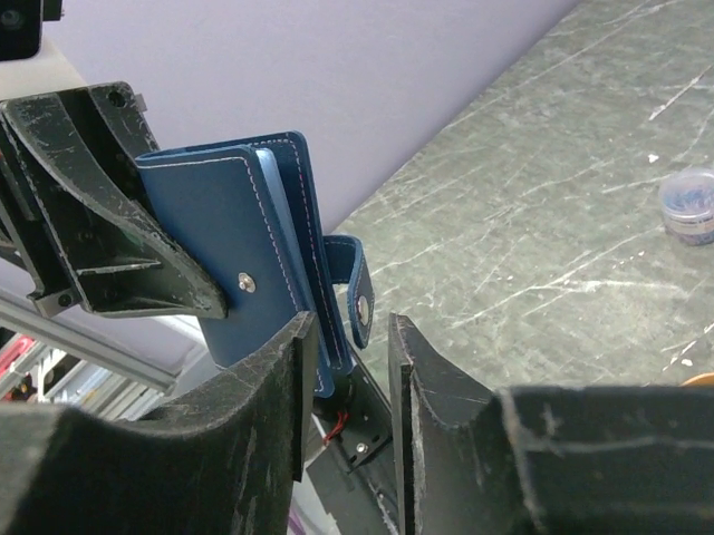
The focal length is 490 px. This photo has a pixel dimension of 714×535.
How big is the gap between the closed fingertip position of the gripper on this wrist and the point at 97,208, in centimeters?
12.3

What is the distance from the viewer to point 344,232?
80.5 cm

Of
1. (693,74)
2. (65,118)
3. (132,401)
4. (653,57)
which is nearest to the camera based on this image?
(65,118)

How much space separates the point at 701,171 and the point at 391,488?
45.9 cm

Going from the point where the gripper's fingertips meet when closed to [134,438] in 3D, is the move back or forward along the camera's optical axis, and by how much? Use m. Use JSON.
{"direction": "back", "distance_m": 0.107}

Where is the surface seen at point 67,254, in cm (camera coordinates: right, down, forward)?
(-12.8, -0.6, 21.6)

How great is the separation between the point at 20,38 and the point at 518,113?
0.669 meters

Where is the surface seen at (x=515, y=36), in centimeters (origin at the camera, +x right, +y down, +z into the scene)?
(26.8, -39.1, 80.2)

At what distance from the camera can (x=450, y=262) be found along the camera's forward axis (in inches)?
25.60

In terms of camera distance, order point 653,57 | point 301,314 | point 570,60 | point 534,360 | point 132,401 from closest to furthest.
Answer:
point 301,314, point 534,360, point 653,57, point 570,60, point 132,401

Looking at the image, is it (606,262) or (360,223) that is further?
(360,223)

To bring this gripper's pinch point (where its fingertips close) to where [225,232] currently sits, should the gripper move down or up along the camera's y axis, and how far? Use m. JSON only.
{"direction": "up", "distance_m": 0.031}

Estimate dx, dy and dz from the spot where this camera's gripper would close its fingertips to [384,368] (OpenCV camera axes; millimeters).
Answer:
(37, 111, 469)

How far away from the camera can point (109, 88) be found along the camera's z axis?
222mm

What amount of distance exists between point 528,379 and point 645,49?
0.505m

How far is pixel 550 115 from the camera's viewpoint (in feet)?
2.278

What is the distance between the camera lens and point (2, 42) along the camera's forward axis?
8.17 inches

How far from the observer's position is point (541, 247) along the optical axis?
1.916 feet

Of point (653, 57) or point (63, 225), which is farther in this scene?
point (653, 57)

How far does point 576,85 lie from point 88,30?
2.119 feet

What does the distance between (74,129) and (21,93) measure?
0.035 metres

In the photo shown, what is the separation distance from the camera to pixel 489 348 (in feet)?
1.816

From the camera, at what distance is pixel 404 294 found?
66.3 cm

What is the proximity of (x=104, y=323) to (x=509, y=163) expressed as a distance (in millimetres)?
656

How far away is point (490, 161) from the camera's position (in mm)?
712

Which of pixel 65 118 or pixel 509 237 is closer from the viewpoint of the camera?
pixel 65 118

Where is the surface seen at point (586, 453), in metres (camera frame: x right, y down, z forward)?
(0.015, 0.012, 0.031)
